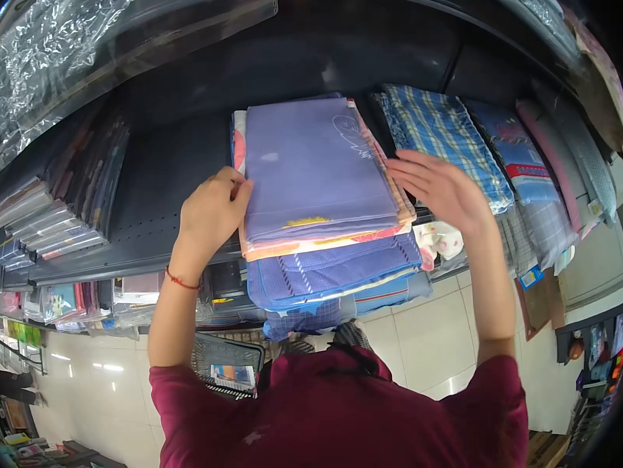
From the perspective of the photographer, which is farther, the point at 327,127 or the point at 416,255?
the point at 327,127

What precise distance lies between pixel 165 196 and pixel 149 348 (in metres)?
0.267

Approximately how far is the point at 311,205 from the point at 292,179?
0.171 feet

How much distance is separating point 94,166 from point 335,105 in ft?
1.534

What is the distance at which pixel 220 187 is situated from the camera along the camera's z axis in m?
0.262

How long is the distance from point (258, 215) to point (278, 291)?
0.337 ft

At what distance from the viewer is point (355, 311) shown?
1.083 meters

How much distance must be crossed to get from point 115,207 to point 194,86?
0.376 m

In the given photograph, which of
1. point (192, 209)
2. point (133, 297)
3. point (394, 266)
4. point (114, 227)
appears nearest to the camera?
point (192, 209)

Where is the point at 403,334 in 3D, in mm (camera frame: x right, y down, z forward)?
(597, 641, 1352)

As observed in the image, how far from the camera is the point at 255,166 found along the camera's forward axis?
1.137 feet

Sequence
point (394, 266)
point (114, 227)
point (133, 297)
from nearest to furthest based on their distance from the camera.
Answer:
1. point (394, 266)
2. point (114, 227)
3. point (133, 297)

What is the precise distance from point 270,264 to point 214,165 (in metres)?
0.260

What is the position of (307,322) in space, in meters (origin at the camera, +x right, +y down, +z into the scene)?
(-0.011, 0.314, 0.805)

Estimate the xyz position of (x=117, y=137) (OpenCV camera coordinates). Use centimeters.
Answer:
(-42.1, -21.4, 35.9)

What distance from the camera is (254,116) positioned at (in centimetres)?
38.7

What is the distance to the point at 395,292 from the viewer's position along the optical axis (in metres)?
1.099

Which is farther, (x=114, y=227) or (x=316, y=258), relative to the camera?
(x=114, y=227)

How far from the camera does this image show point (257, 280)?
29.1 cm

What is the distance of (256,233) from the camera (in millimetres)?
294

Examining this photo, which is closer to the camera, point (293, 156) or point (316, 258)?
point (316, 258)

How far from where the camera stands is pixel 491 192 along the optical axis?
13.31 inches

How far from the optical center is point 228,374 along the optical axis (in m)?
0.917
